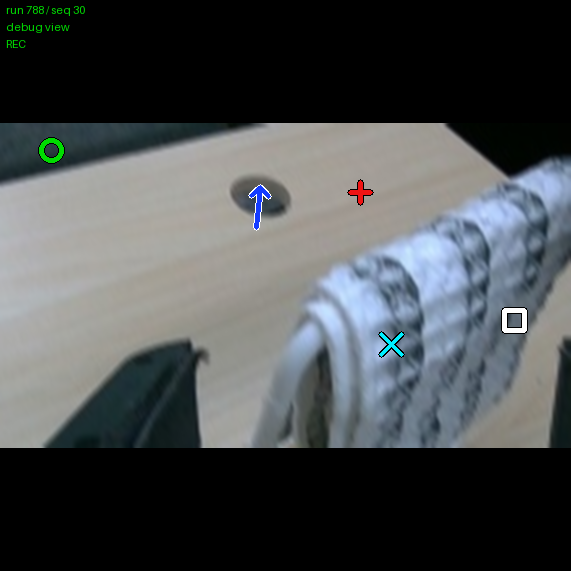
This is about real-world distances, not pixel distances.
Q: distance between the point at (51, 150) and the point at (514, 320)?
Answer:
139.5 cm
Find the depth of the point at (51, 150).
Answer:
141.9 cm
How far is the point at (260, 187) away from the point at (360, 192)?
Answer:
8.6 cm
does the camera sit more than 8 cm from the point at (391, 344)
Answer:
Yep
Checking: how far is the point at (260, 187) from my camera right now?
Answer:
49.6 cm
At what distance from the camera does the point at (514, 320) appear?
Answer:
22.3 cm
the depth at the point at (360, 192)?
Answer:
50.1 cm
